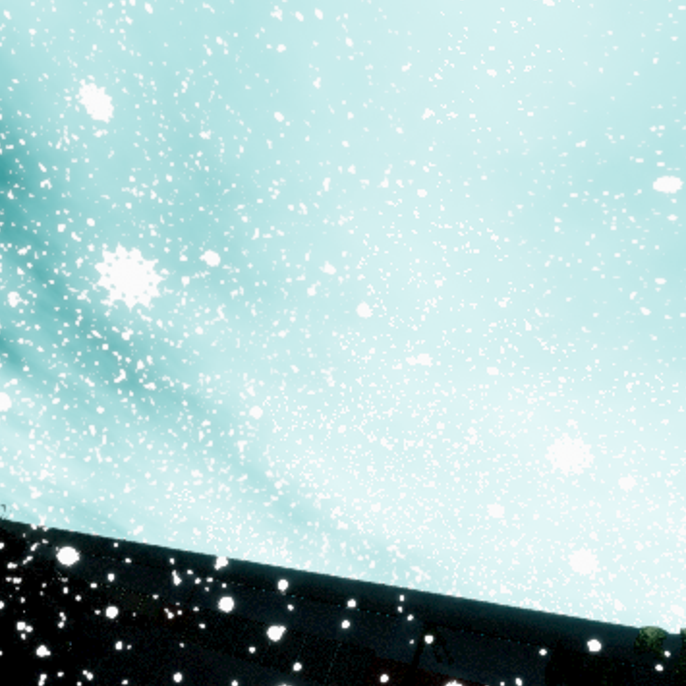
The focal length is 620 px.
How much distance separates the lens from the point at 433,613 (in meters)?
18.7

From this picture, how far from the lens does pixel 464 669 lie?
17.1 metres

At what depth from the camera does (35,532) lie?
34.1 m

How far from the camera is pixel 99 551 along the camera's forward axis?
2994 centimetres

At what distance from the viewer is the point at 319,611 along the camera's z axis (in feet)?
69.4

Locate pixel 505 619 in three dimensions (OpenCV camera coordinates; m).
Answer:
(4.99, 8.61, 17.44)

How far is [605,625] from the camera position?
52.3 ft

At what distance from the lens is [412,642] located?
18.0m

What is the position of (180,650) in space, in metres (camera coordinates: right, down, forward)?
(-6.45, 12.49, 23.00)

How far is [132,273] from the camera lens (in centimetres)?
191

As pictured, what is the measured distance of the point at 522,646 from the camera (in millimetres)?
16779
